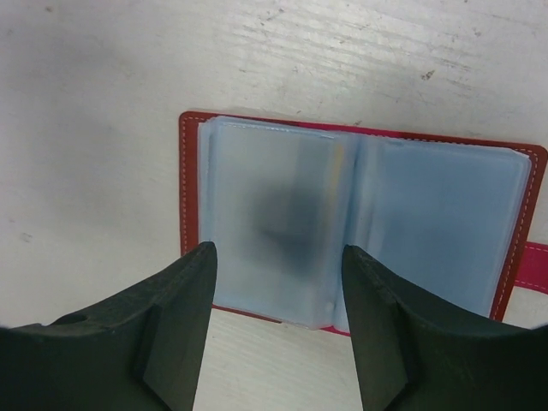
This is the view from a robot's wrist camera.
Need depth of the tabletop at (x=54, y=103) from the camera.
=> Somewhere near 0.198 m.
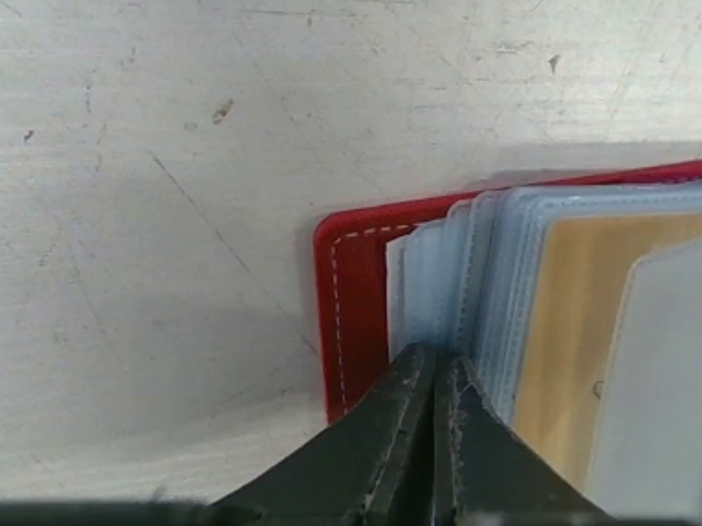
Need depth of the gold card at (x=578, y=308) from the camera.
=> Somewhere near 0.147 m.
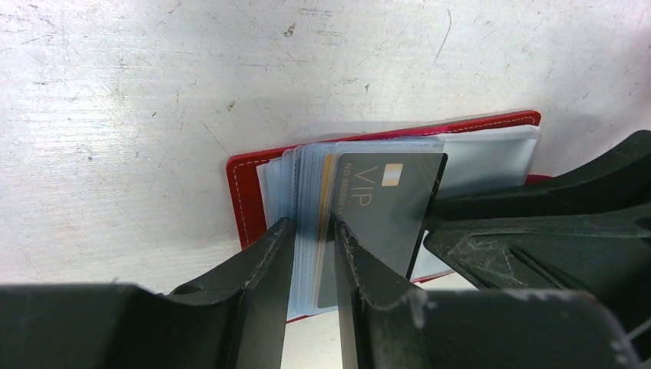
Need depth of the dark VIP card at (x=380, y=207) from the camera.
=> Somewhere near 0.159 m.
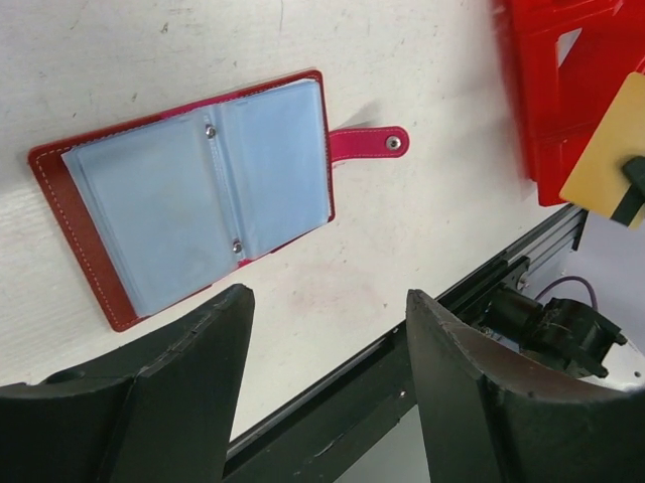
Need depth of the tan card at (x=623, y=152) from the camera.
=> Somewhere near 0.262 m.
